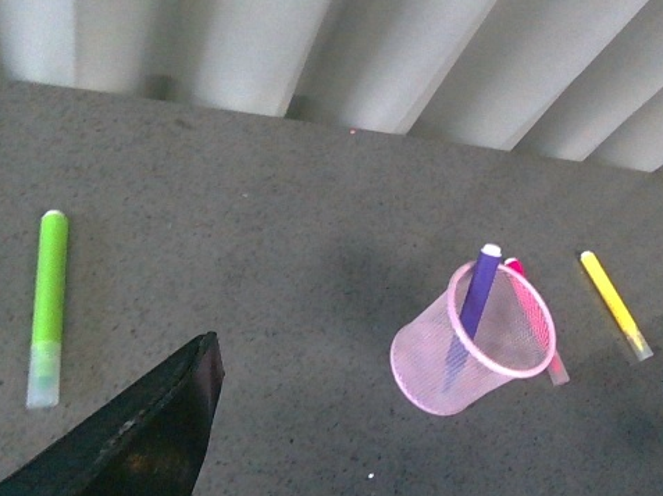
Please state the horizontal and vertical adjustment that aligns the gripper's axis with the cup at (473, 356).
right by 1.8in / down by 6.6in

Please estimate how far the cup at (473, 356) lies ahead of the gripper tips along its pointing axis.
7.5in

